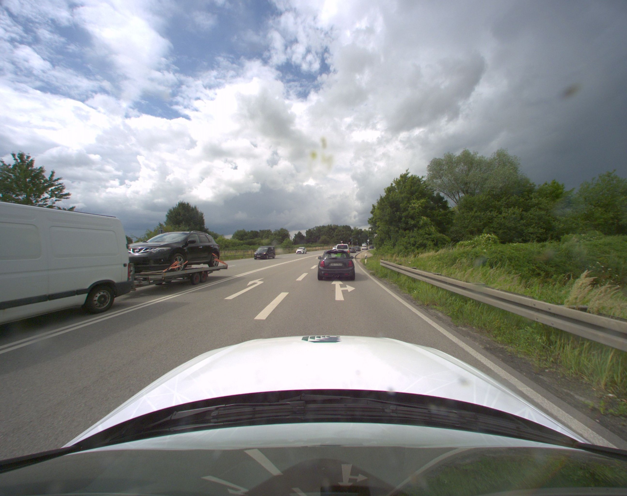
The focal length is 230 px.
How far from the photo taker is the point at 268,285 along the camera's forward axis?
31.4 ft

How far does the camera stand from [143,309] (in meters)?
6.05

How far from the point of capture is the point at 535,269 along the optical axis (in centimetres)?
1349

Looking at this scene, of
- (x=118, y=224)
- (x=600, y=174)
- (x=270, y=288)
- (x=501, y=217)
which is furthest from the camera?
(x=600, y=174)

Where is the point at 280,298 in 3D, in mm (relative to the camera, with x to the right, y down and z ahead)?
(-1143, 1543, 7133)

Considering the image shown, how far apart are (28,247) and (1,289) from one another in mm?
802

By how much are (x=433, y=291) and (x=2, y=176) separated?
31.2 metres

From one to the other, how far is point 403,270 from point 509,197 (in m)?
25.0

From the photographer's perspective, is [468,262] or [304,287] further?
[468,262]

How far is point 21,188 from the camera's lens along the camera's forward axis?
60.9 ft

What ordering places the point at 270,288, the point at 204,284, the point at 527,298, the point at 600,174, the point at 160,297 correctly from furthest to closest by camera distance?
1. the point at 600,174
2. the point at 204,284
3. the point at 270,288
4. the point at 160,297
5. the point at 527,298

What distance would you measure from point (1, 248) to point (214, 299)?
13.5 feet

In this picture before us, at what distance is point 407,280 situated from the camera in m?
8.92

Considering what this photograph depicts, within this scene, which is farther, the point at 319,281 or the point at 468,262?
the point at 468,262

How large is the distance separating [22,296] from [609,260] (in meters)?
24.6

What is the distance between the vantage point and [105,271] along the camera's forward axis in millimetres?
5769

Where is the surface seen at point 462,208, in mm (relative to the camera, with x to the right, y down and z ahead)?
(18862, -4868, 30700)

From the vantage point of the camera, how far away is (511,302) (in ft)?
12.5

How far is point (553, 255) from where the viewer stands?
14.1 metres

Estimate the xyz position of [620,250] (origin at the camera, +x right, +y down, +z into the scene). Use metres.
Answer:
(20.22, 0.23, 15.68)

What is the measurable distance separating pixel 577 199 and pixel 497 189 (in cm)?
934

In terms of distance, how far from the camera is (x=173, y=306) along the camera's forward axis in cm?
616
